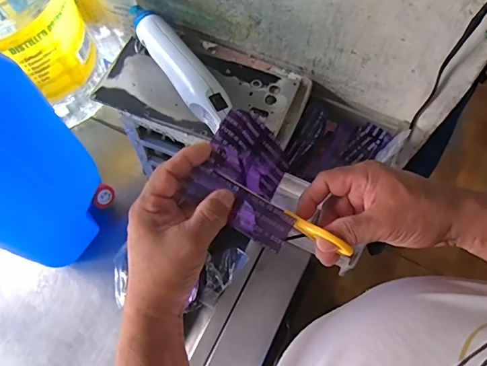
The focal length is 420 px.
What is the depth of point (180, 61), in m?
0.509
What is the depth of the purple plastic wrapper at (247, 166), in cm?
38.6
